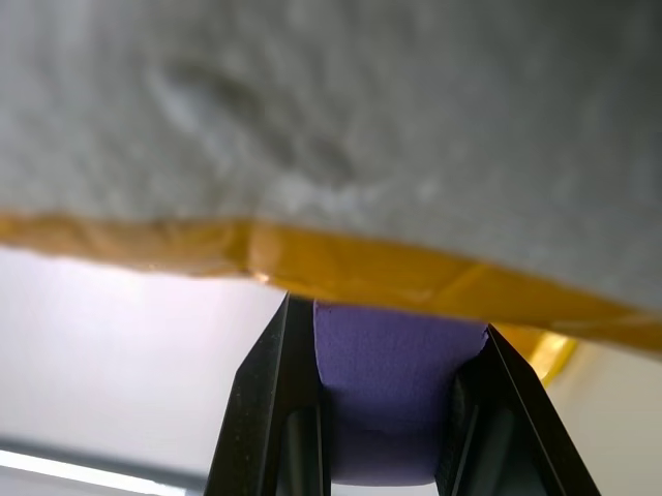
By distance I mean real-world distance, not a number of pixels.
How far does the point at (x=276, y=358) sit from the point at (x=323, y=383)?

9 millimeters.

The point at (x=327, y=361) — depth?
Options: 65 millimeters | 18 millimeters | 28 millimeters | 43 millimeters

65 millimeters

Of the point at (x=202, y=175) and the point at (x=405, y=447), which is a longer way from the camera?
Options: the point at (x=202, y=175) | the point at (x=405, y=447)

the point at (x=405, y=447)

